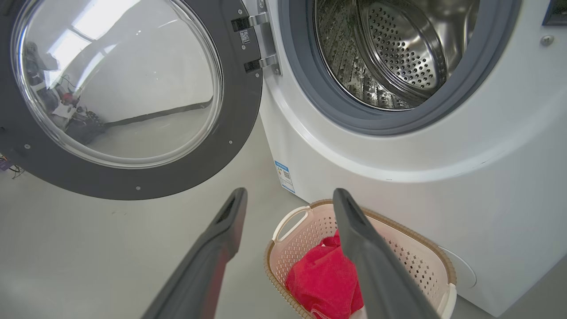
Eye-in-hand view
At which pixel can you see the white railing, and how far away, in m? not in view
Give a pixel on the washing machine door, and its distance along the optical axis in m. (120, 97), 0.381 meters
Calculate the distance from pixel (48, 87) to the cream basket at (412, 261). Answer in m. 0.695 meters
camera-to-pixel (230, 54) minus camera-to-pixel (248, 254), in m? -0.200 meters
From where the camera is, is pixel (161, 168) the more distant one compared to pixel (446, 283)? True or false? true
